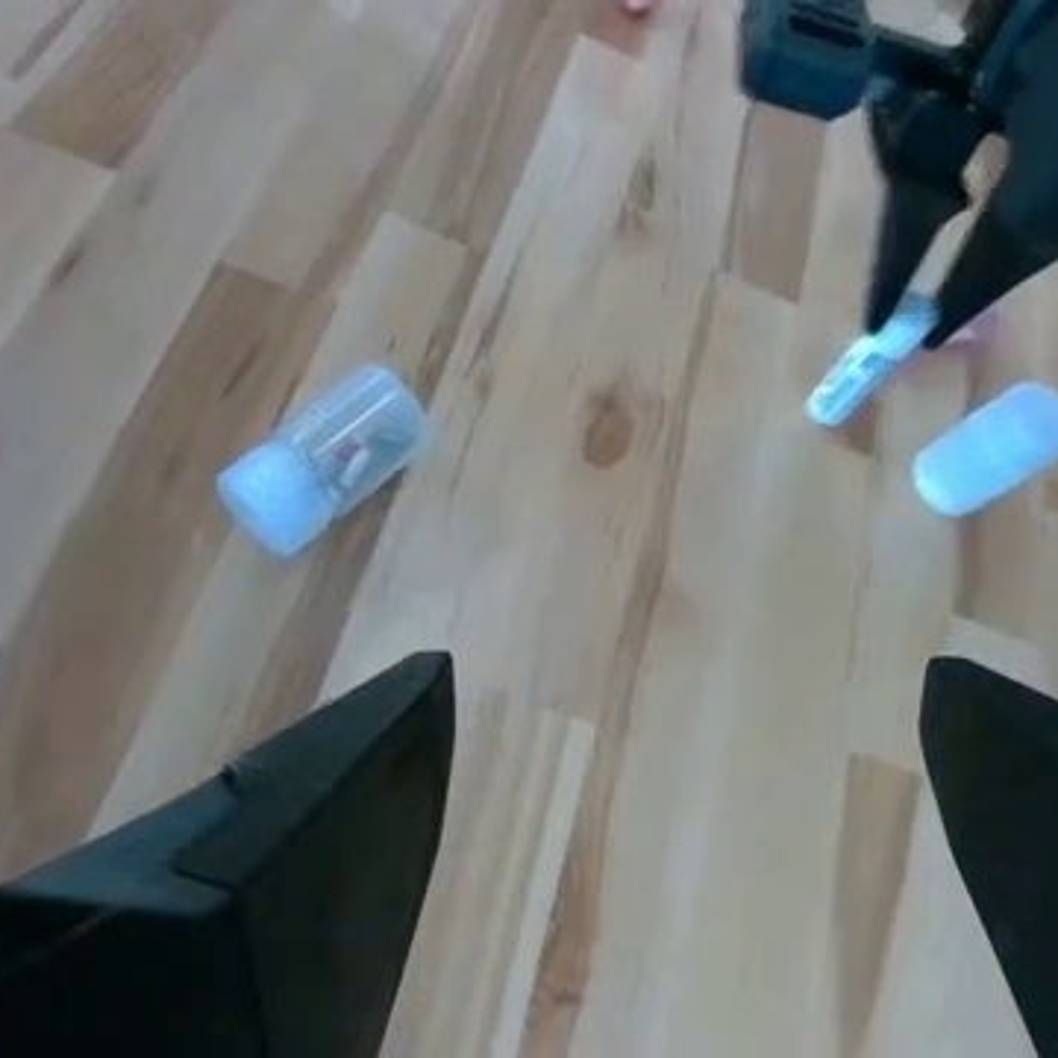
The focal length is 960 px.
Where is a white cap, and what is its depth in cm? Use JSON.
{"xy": [277, 498], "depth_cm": 28.6}
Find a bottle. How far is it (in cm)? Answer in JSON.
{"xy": [351, 442], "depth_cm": 30.0}
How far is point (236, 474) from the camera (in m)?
0.29
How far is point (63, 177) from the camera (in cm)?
33.1
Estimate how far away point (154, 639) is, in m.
0.28
